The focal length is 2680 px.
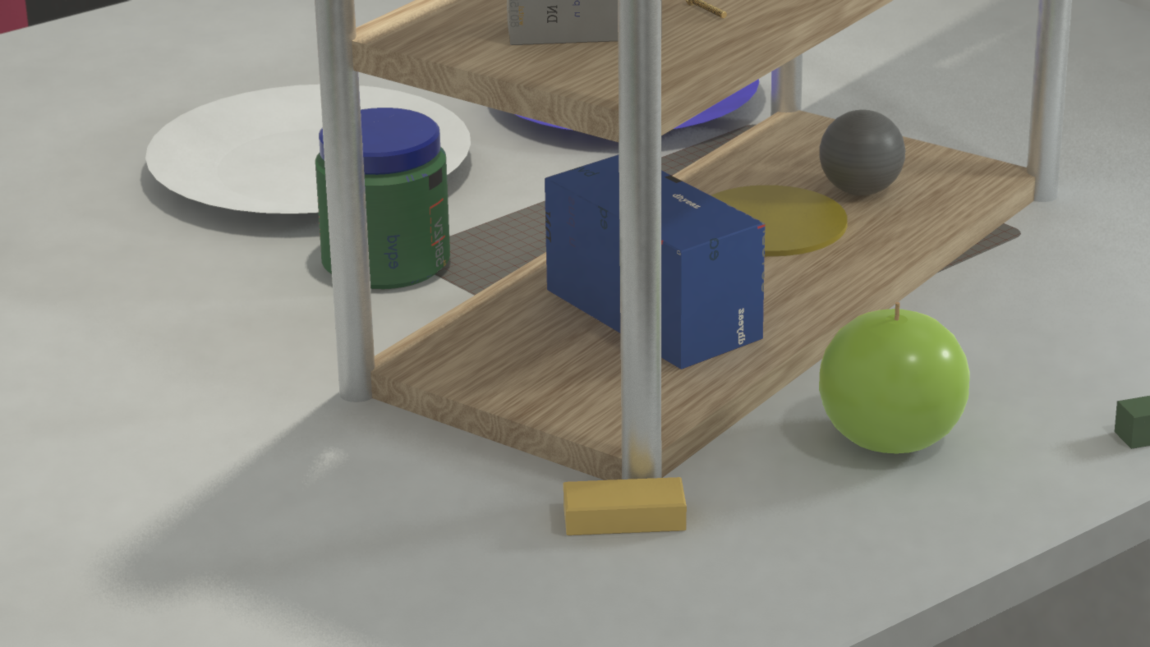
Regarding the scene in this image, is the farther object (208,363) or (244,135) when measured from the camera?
(244,135)

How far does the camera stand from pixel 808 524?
144.8 centimetres

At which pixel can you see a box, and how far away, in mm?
[692, 260], 1542 mm

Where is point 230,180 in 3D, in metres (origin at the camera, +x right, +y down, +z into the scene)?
(-0.238, -0.099, 1.855)

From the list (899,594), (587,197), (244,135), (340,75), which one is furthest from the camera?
(244,135)

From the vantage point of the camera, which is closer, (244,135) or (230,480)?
(230,480)

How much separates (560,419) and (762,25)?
24.9cm

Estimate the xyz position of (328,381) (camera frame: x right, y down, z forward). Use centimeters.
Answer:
(-14.7, 3.5, 160.1)

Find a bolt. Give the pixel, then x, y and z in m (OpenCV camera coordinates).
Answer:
(707, 7), at (0.074, -0.177, 1.505)

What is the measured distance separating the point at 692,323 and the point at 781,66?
389 mm

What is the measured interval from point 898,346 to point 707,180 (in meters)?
0.363

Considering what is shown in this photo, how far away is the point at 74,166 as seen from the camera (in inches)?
74.42

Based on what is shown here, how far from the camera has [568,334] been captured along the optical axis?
5.287 ft

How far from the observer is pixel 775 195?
1.775 meters

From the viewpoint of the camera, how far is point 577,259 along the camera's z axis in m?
1.626

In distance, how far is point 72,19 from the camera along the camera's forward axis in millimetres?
2151

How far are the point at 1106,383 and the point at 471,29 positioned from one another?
16.99 inches

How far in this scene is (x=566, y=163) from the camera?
74.04 inches

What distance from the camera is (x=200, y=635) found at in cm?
136.1
